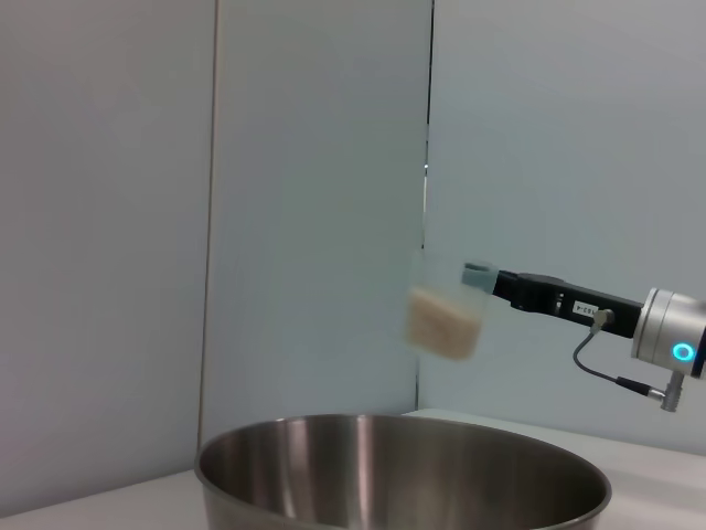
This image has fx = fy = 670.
From the look of it, the surface at (504, 200) is 35.1 inches from the camera.
The direct distance between the surface at (163, 501) and the surface at (287, 391) works out to 8.7 inches.
In the comparison between the surface at (469, 144) and the surface at (163, 501), the closer to the camera is the surface at (163, 501).
